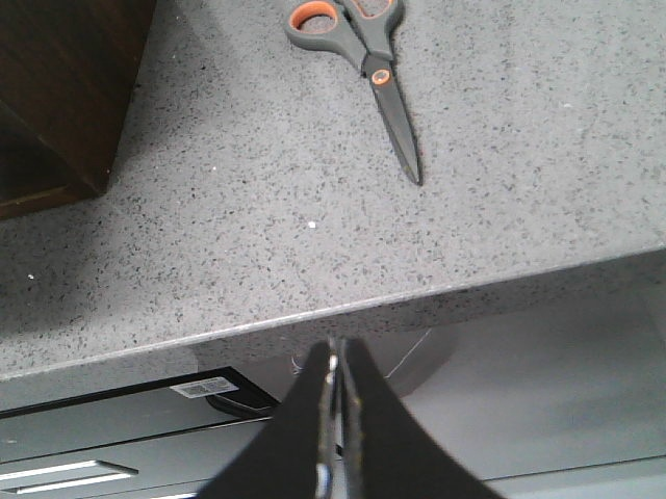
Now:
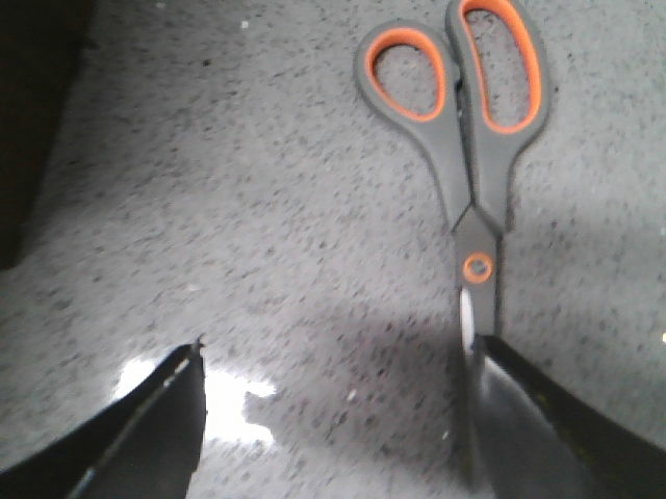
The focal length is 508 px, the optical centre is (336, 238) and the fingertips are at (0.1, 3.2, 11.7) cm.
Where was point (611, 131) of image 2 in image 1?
[445, 1]
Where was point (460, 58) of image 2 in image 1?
[341, 2]
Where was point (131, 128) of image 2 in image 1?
[165, 109]
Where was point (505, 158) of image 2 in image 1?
[381, 27]
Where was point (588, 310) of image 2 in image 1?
[462, 76]
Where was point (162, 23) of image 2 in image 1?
[176, 62]
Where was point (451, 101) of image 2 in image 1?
[342, 19]
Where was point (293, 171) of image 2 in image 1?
[263, 90]
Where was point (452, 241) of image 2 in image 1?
[367, 81]
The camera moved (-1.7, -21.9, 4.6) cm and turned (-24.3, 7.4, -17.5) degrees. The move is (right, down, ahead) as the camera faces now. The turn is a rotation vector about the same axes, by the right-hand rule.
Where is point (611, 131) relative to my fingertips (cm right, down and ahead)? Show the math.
Same point in image 1: (445, 1)
Lens distortion: small
Without the rotation = (445, 1) rotated by (24.3, -7.4, 17.5) degrees = (530, -274)
Disparity in y = -274 - 131 = -405 px
Pixels from centre = -274 - 238 = -512 px
Depth = (focal length * move down - pixels from centre * move ahead) / disparity = (508 * (-21.9) - (-512) * 4.6) / (-405) = (-11125.2 - (-2355.2)) / (-405) = -8770 / (-405) = 21.7 cm
Right of the camera ~ 11.6 cm
Down from the camera ~ -4.5 cm
Offset = (right, down, depth) - fingertips = (11.6, -4.5, 21.7) - (0.1, 3.2, 11.7) = (11.5, -7.7, 10.0) cm
Would the fingertips close on that exact spot? no
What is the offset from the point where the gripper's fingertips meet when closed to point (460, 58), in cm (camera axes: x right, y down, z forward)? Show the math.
Same point in image 1: (341, 2)
Lens distortion: small
Without the rotation = (341, 2) rotated by (24.3, -7.4, 17.5) degrees = (404, -337)
Disparity in y = -337 - 58 = -395 px
Pixels from centre = -337 - 238 = -575 px
Depth = (focal length * move down - pixels from centre * move ahead) / disparity = (508 * (-21.9) - (-575) * 4.6) / (-395) = (-11125.2 - (-2645)) / (-395) = -8480.2 / (-395) = 21.5 cm
Right of the camera = (x - centre x) * depth / focal length = (460 - 336) * 21.5 / 508 = 5.2 cm
Down from the camera = (y - centre y) * depth / focal length = (58 - 238) * 21.5 / 508 = -7.6 cm
Offset = (right, down, depth) - fingertips = (5.2, -7.6, 21.5) - (0.1, 3.2, 11.7) = (5.1, -10.8, 9.8) cm
Would the fingertips close on that exact spot? no
